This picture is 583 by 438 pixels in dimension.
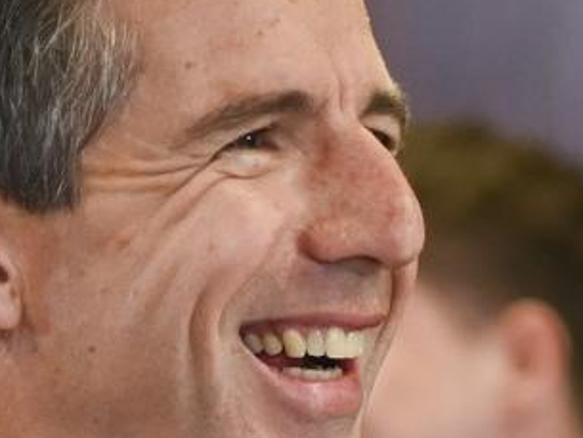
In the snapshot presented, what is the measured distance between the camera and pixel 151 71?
11.9 ft

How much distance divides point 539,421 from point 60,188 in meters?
2.65

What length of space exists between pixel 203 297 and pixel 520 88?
5.51 m

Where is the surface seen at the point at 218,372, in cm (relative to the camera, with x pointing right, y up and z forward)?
(-5, -10, 354)

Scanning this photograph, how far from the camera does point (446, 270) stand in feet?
20.7

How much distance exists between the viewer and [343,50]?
369 cm

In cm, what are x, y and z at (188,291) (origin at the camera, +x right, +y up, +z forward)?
(-7, -5, 357)

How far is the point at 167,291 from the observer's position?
3577 millimetres

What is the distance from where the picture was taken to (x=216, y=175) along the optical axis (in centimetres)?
362

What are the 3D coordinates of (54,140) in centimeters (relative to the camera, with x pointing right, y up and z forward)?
(-16, 5, 364)

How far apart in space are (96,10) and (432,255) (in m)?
2.67

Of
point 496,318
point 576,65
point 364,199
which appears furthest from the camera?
point 576,65

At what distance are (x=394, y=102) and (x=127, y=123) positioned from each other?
218 mm

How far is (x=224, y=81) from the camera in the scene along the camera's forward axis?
359cm

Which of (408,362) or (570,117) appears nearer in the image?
(408,362)

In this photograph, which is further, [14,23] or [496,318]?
[496,318]

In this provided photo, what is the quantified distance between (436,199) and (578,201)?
0.58 feet

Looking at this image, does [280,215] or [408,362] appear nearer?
[280,215]

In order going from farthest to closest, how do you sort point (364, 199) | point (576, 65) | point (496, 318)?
point (576, 65) > point (496, 318) > point (364, 199)

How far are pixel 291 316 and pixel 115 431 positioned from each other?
151 mm

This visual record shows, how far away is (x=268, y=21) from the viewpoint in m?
3.62

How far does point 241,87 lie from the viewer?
3586 millimetres

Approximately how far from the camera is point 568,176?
20.5ft
